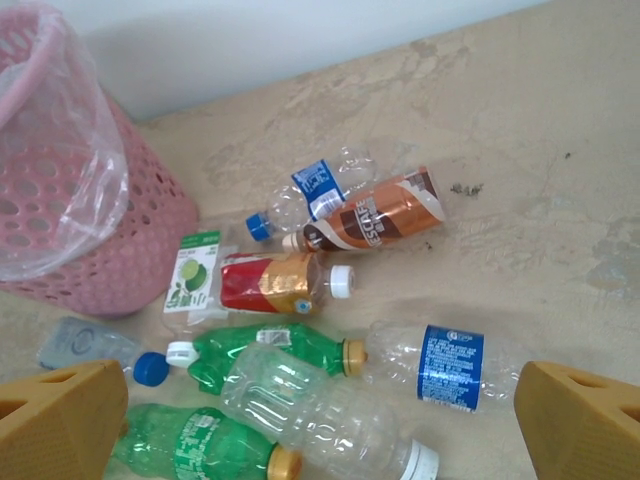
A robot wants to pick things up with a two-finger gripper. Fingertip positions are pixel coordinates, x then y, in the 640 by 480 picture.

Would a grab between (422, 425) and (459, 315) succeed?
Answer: Yes

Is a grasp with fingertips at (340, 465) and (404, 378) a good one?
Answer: No

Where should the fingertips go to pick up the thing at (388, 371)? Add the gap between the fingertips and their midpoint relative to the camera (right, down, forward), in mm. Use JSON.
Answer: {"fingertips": [[434, 420], [449, 321]], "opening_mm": 76, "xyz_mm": [96, 101, 303]}

